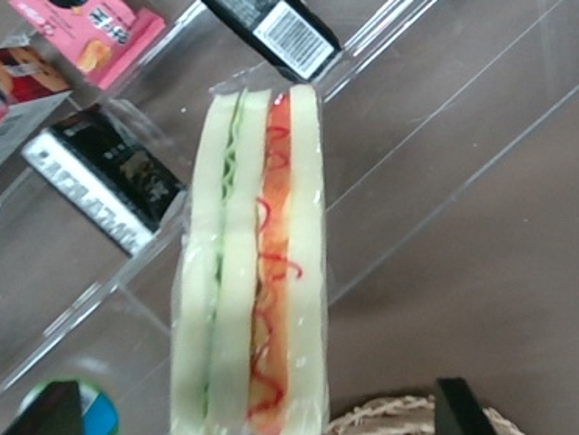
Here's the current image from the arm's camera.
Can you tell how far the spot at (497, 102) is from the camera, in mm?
404 millimeters or so.
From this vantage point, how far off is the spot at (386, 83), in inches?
About 16.0 inches.
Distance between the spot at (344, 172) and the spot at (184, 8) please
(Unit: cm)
~15.7 centimeters
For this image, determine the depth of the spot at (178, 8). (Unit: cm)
I'd estimate 40.2 centimeters.
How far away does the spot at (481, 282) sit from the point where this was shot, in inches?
About 17.4 inches.
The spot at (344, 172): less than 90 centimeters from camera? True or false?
True
